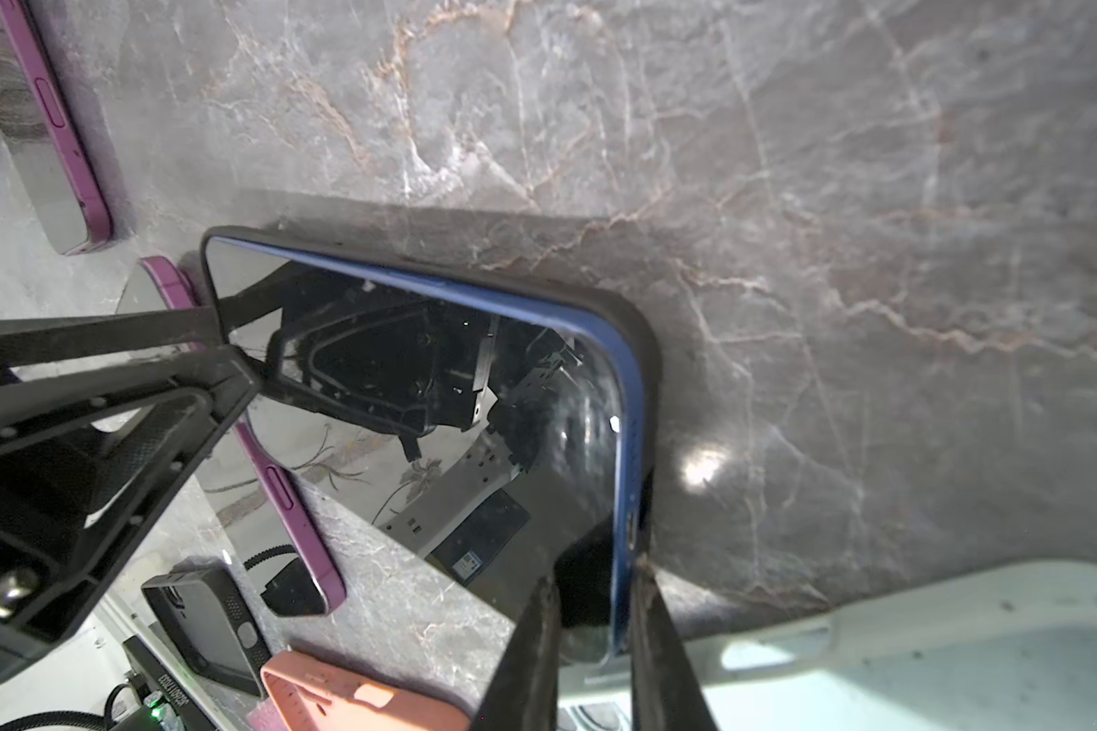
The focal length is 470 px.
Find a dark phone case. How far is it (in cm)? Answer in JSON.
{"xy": [195, 600], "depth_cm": 28.3}
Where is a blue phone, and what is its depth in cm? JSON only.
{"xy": [460, 394], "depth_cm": 10.5}
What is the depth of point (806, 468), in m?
0.08
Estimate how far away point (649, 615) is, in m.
0.08
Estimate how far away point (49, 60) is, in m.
0.19
